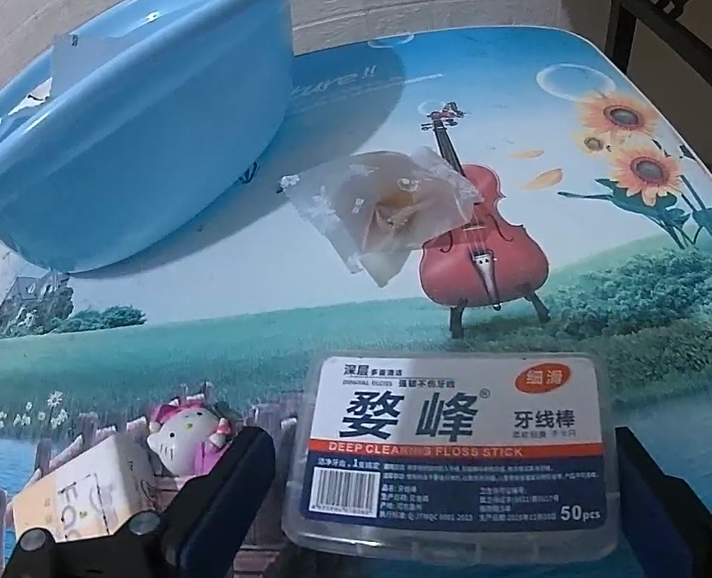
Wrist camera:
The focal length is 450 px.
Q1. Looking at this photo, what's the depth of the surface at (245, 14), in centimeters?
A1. Roughly 13.9 cm.

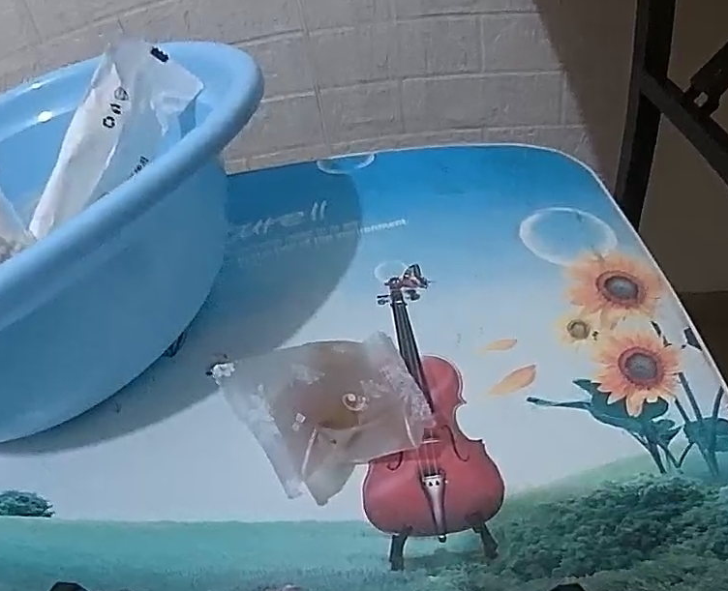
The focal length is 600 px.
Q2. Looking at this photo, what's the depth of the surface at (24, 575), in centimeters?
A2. Roughly 16.9 cm.

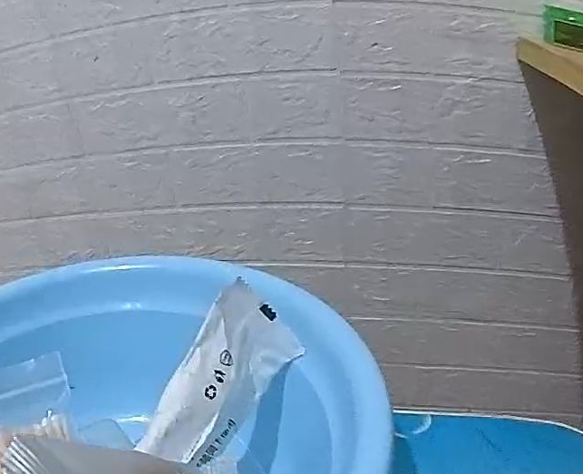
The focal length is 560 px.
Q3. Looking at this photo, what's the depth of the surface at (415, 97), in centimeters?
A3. Roughly 58.2 cm.

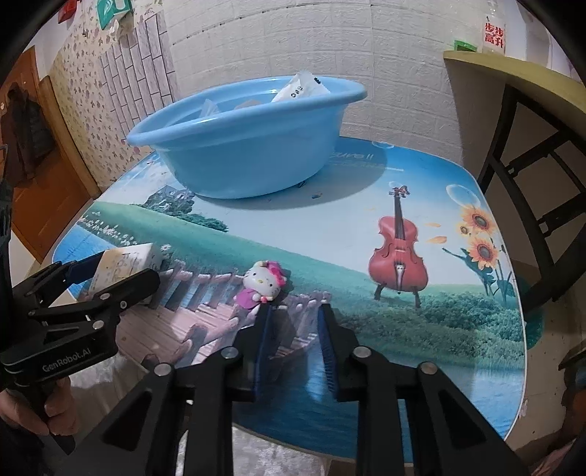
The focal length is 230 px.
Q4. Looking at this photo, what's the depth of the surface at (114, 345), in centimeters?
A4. Roughly 7.9 cm.

